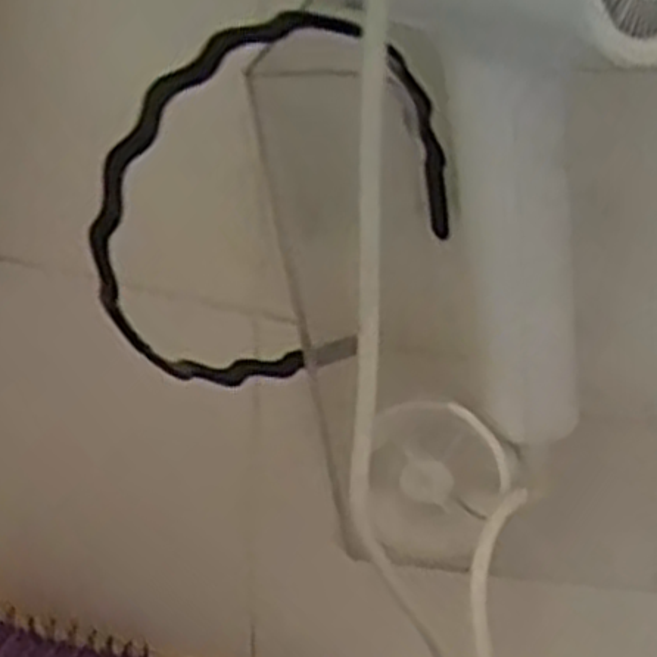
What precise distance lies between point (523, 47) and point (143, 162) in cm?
21.6

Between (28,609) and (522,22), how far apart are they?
19.33 inches

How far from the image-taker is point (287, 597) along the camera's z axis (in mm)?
612

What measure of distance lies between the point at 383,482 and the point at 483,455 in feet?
0.133

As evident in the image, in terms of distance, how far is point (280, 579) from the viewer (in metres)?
0.608

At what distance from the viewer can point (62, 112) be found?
48.1 centimetres

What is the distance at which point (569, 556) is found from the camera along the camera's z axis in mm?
553

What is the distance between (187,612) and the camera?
641 millimetres

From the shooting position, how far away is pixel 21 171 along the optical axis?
1.673ft

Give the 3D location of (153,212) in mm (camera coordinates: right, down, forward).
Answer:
(-75, -49, 494)

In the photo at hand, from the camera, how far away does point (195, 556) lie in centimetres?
62.2

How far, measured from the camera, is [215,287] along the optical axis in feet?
1.651

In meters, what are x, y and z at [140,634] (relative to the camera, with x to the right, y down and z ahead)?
(-0.110, 0.180, 0.651)

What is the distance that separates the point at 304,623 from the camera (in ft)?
2.021

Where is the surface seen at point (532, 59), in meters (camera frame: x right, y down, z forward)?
(0.055, -0.072, 0.307)
